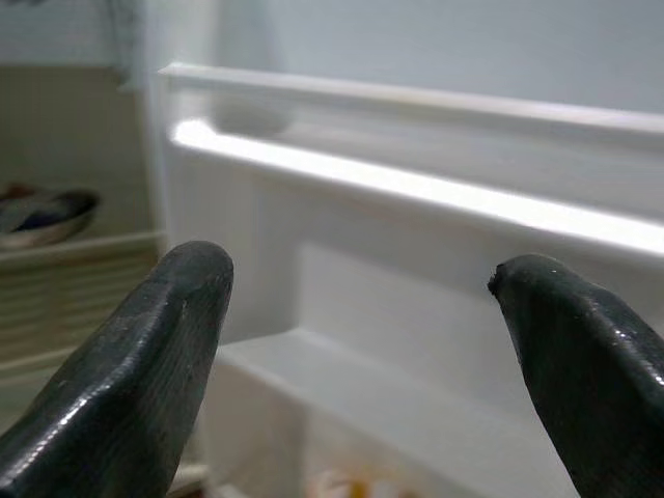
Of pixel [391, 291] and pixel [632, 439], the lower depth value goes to pixel [632, 439].
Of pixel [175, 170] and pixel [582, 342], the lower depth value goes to pixel [582, 342].
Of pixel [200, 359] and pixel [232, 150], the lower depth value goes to pixel [200, 359].
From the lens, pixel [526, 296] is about 3.4 inches away.
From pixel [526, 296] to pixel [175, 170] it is 11.6 inches.
